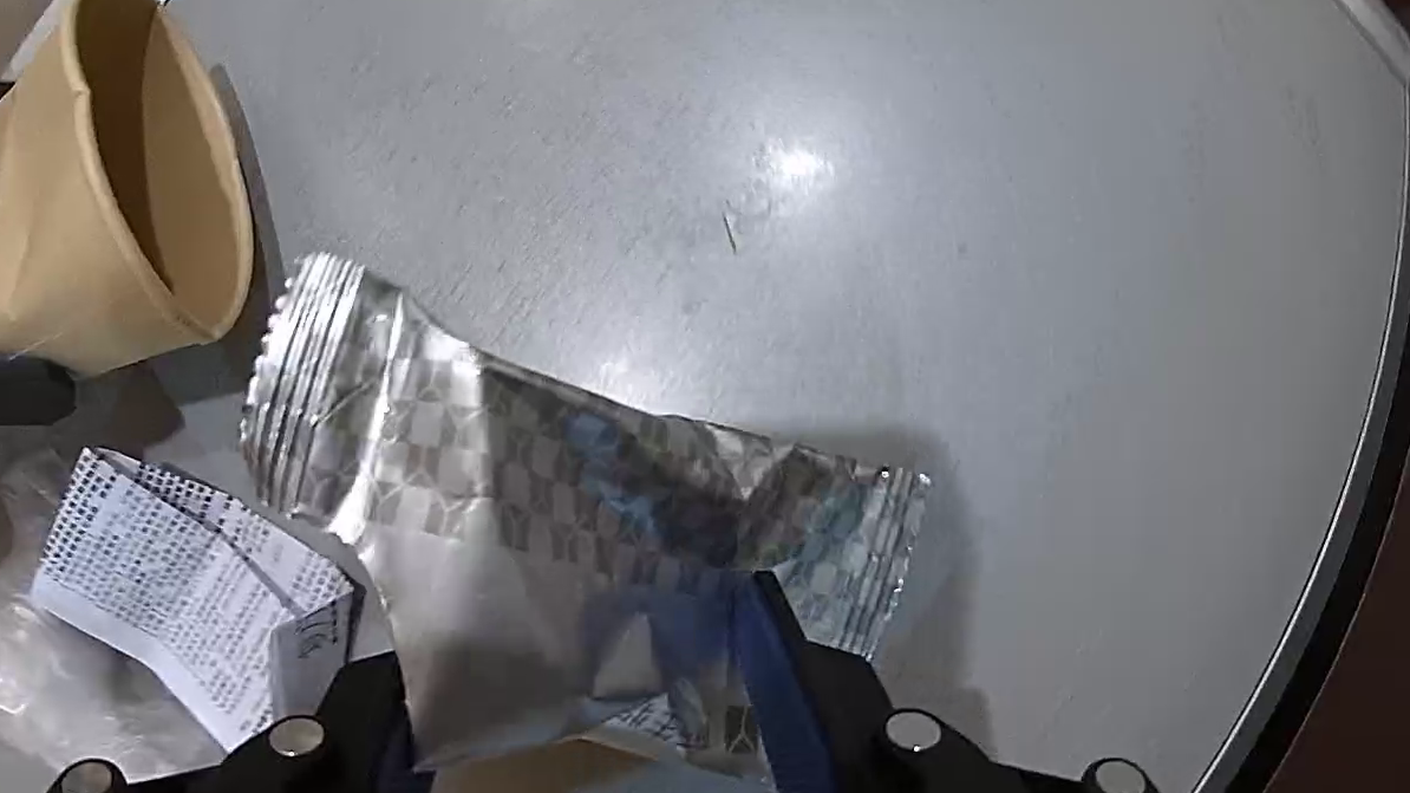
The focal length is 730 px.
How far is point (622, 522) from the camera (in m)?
0.10
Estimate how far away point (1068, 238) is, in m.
0.12
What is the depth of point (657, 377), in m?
0.13
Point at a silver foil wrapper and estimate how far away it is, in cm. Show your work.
Position in the image: (556, 543)
Endpoints: (473, 756), (606, 398)
Apparent span = sqrt((606 - 473)**2 + (756 - 398)**2) = 382 px
Actual span ~ 5.1 cm
Distance from the camera = focal length * actual span / apparent span = 730 * 5.1 / 382 = 9.7 cm
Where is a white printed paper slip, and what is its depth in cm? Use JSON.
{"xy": [156, 564], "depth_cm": 12.7}
